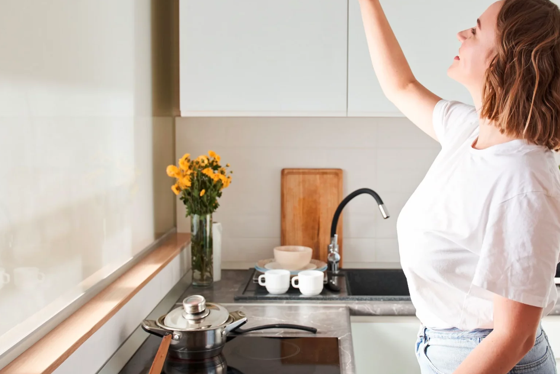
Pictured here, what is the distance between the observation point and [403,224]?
143 cm

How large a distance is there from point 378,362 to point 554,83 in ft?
4.36

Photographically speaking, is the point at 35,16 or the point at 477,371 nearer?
the point at 477,371

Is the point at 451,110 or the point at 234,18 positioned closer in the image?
the point at 451,110

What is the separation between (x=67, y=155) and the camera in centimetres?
157

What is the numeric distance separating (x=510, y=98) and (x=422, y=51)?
1.17 metres

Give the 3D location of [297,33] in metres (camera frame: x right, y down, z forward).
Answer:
(0.06, -0.53, 2.34)

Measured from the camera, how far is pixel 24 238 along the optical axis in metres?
1.33

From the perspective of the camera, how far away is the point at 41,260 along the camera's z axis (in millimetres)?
1407

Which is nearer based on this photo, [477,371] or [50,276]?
[477,371]

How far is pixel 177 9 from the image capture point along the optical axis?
8.91 feet

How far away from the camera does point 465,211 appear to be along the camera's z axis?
1233mm

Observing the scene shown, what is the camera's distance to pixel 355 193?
246cm

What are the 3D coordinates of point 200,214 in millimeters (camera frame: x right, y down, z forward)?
(-281, 98, 2394)

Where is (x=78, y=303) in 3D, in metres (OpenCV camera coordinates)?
(-0.47, 0.28, 1.61)

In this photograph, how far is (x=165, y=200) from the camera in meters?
2.63

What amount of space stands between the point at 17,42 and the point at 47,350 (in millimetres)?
585

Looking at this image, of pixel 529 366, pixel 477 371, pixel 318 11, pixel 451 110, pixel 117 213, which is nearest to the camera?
pixel 477 371

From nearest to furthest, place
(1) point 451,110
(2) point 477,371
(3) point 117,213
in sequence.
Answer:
(2) point 477,371
(1) point 451,110
(3) point 117,213

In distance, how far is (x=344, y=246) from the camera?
9.01 ft

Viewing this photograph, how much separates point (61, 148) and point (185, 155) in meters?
0.85

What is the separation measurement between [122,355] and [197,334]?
195mm

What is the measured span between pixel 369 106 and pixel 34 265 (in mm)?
1337
